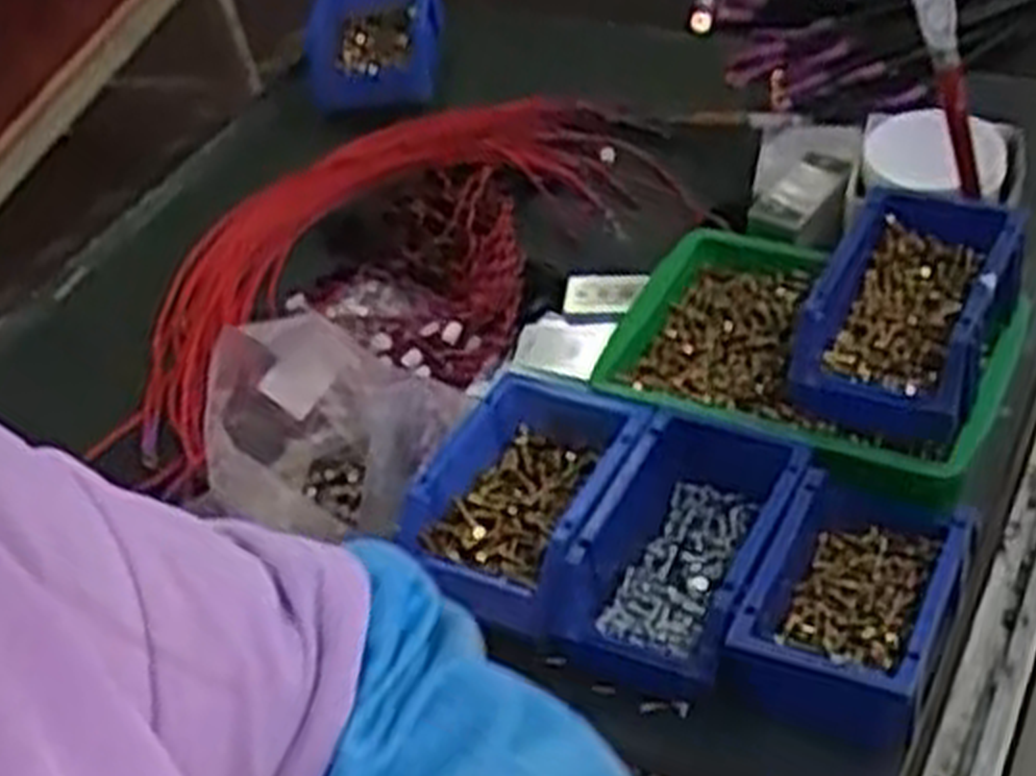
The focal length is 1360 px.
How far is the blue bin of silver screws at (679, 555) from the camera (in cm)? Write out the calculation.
Edges: (723, 426), (611, 681)
Actual span ≈ 16.5 cm
Span in the image = √((723 - 611)² + (681 - 426)²) = 279 px
Distance = focal length × actual span / span in the image = 1360 × 16.5 / 279 = 80.4 cm
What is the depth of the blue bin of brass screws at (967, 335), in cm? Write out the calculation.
Edges: (956, 198), (853, 431)
Actual span ≈ 15.9 cm
Span in the image = √((956 - 853)² + (431 - 198)²) = 255 px
Distance = focal length × actual span / span in the image = 1360 × 15.9 / 255 = 84.8 cm
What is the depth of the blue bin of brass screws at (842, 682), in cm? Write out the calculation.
Edges: (883, 495), (801, 727)
Actual span ≈ 13.8 cm
Span in the image = √((883 - 801)² + (727 - 495)²) = 246 px
Distance = focal length × actual span / span in the image = 1360 × 13.8 / 246 = 76.3 cm
